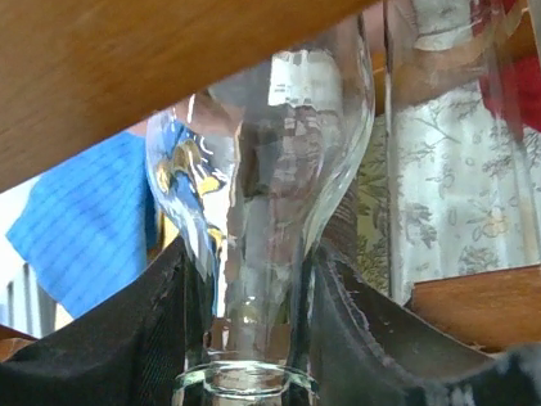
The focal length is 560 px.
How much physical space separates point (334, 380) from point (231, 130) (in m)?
0.053

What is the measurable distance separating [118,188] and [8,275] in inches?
11.30

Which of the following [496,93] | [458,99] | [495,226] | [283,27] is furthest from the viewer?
[458,99]

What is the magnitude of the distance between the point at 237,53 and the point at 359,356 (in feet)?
0.157

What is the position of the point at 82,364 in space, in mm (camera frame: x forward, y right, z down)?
(69, -23, 20)

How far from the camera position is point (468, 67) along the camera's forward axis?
12.07 inches

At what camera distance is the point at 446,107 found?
1.054 feet

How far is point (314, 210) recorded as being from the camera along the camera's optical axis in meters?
0.121

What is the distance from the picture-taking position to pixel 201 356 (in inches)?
4.62

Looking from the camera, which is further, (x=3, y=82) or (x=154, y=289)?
(x=154, y=289)

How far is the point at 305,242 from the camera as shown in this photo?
0.398 feet

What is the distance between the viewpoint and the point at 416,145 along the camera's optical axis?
0.320 metres

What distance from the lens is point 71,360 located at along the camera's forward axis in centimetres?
7.2

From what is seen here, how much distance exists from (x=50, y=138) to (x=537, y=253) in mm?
240

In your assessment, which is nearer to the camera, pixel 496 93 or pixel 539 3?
pixel 539 3

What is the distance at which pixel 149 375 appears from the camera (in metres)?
0.084

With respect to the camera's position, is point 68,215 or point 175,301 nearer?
point 175,301

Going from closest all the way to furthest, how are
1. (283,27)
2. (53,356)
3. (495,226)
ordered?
(283,27) → (53,356) → (495,226)

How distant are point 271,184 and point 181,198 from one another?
2.0cm

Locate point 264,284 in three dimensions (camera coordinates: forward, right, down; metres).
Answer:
(0.117, -0.001, 0.017)

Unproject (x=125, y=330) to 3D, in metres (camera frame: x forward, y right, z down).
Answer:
(0.086, -0.023, 0.020)

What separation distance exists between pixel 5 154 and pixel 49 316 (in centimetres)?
51.4

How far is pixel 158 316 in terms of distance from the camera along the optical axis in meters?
0.094
